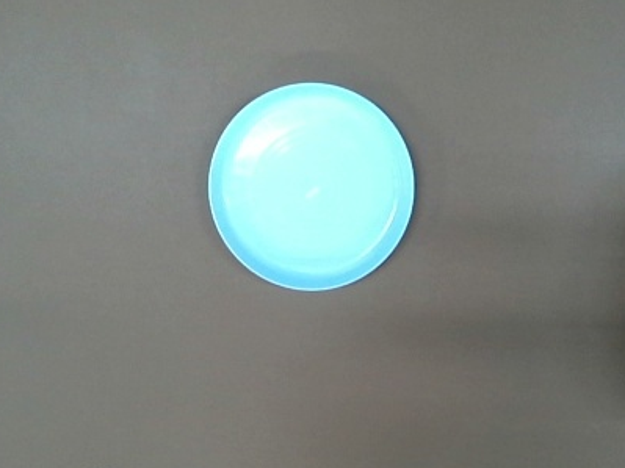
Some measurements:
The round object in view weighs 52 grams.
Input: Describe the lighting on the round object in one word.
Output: Bright
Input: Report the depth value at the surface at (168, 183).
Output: About 22.7 inches.
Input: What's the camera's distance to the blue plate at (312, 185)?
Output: About 22.2 inches.
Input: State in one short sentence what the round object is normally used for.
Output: It is normally used for serving food.
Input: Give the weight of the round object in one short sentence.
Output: It weighs 52 grams.
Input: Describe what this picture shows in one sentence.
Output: A round, light blue plate is on a plain grey-brown surface.
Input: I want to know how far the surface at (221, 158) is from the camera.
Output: About 22.0 inches.
